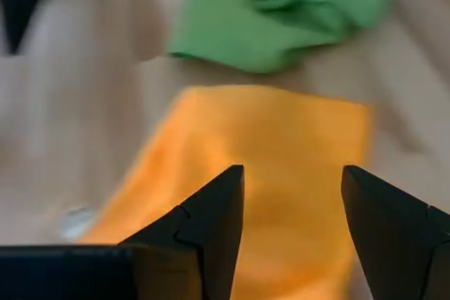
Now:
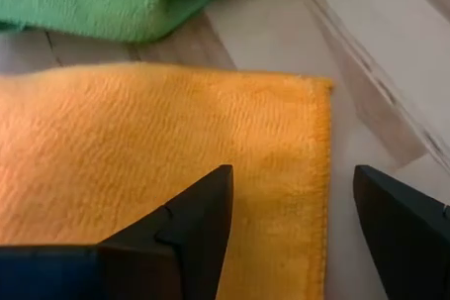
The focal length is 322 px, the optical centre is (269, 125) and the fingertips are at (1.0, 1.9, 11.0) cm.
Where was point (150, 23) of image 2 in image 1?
[273, 64]
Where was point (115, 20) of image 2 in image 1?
[253, 60]
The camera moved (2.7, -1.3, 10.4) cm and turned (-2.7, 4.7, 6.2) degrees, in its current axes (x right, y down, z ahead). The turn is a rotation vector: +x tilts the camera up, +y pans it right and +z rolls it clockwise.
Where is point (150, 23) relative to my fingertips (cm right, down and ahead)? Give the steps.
Same point in image 1: (273, 64)
Lens distortion: small
Without the rotation = (273, 64) rotated by (2.7, -4.7, -6.2) degrees = (239, 49)
Parallax in x = 239 - 150 = 89 px
Pixels from centre = 239 - 269 = -30 px
Depth = (focal length * move right - pixels from centre * move ahead) / parallax = (322 * 2.7 - (-30) * 10.4) / 89 = (869.4 - (-312)) / 89 = 1181.4 / 89 = 13.3 cm
Right of the camera = (x - centre x) * depth / focal length = (150 - 269) * 13.3 / 322 = -4.9 cm
Down from the camera = (y - centre y) * depth / focal length = (23 - 125) * 13.3 / 322 = -4.2 cm
From the fingertips = (right, down, depth) - fingertips = (-4.9, -4.2, 13.3) - (1.0, 1.9, 11.0) = (-5.9, -6.1, 2.3) cm
If I closed now, would that point be between the fingertips? no
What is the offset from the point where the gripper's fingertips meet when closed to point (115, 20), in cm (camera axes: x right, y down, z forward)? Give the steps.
Same point in image 1: (253, 60)
Lens distortion: small
Without the rotation = (253, 60) rotated by (2.7, -4.7, -6.2) degrees = (218, 47)
Parallax in x = 218 - 115 = 103 px
Pixels from centre = 218 - 269 = -51 px
Depth = (focal length * move right - pixels from centre * move ahead) / parallax = (322 * 2.7 - (-51) * 10.4) / 103 = (869.4 - (-530.4)) / 103 = 1399.8 / 103 = 13.6 cm
Right of the camera = (x - centre x) * depth / focal length = (115 - 269) * 13.6 / 322 = -6.5 cm
Down from the camera = (y - centre y) * depth / focal length = (20 - 125) * 13.6 / 322 = -4.4 cm
From the fingertips = (right, down, depth) - fingertips = (-6.5, -4.4, 13.6) - (1.0, 1.9, 11.0) = (-7.5, -6.3, 2.6) cm
If I closed now, would that point be between the fingertips? no
